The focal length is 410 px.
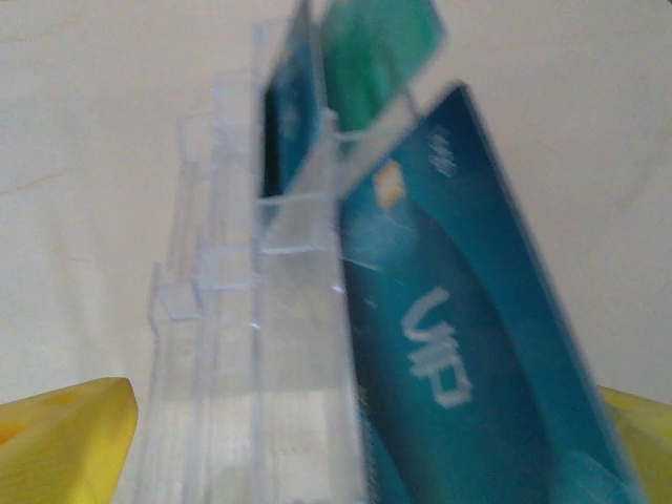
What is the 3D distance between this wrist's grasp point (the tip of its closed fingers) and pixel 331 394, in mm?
68

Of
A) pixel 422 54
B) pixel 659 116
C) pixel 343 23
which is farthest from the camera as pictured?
pixel 659 116

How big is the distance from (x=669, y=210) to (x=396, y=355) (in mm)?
195

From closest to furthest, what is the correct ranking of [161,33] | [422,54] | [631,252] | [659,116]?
[422,54] < [631,252] < [659,116] < [161,33]

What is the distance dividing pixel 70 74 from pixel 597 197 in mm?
344

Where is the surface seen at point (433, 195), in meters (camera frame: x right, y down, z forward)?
(0.020, -0.012, 0.085)

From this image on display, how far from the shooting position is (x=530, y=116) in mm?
240

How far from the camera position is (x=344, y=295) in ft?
0.341

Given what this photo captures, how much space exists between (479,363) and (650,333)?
0.147m

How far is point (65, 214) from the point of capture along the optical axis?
0.721ft

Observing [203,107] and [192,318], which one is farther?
[203,107]

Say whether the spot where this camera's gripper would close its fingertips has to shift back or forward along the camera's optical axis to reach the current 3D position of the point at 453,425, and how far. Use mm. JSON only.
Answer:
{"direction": "back", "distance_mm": 25}

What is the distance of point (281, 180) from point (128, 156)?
157 millimetres

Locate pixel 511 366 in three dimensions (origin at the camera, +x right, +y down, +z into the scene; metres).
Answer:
(0.028, 0.018, 0.063)

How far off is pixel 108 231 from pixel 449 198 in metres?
0.191

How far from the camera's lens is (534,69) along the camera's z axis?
263 millimetres

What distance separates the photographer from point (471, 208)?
76 mm

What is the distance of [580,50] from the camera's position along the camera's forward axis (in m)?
0.270

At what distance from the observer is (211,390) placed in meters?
0.165

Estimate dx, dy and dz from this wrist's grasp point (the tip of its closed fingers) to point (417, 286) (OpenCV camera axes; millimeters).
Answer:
(15, -27, -11)

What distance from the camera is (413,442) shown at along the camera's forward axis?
75 mm

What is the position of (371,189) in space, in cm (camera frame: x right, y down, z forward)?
(0.9, -1.6, 10.5)

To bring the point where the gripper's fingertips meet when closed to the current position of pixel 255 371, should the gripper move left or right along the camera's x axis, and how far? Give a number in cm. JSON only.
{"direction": "left", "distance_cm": 3.3}

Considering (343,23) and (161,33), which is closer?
(343,23)

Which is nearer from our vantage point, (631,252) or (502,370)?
(502,370)

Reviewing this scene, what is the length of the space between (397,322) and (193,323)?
0.400 ft

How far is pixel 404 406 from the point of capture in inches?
3.10
